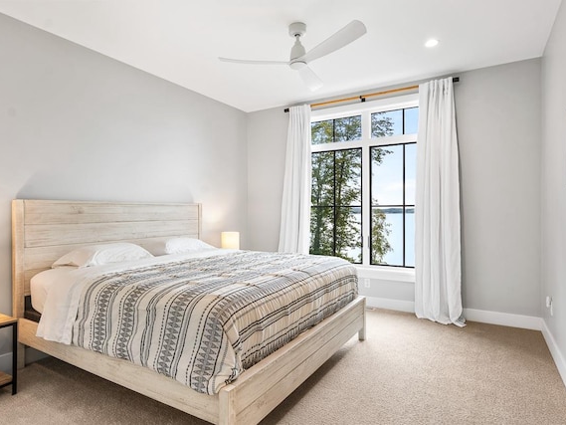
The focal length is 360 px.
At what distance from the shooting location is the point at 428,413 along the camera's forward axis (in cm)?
216

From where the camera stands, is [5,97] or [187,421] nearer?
[187,421]

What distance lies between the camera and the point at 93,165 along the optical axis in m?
3.33

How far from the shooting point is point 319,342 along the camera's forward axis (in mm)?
2504

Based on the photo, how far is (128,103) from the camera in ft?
12.0

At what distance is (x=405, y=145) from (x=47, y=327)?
13.1 feet

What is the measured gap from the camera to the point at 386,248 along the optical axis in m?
4.55

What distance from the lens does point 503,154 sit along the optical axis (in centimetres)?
376

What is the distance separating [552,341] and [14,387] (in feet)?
13.2

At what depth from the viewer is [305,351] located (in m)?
2.31

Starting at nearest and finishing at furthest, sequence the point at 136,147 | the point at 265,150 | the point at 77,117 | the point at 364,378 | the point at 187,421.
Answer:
1. the point at 187,421
2. the point at 364,378
3. the point at 77,117
4. the point at 136,147
5. the point at 265,150

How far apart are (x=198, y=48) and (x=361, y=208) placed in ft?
8.83

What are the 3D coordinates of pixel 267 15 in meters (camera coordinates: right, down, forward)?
(-0.12, -1.52, 2.77)

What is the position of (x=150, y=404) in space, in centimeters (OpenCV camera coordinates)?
(-83, 120, 223)

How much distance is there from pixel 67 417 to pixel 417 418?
6.70 feet

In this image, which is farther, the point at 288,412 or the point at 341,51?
the point at 341,51

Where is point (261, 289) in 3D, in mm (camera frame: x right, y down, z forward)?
(-130, 454, 2129)

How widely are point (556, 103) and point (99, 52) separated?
3.97 metres

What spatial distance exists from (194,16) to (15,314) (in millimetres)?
2668

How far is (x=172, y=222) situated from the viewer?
4.05m

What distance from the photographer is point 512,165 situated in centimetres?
373

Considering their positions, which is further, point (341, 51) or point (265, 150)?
point (265, 150)

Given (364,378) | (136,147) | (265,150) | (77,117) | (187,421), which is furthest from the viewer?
(265,150)
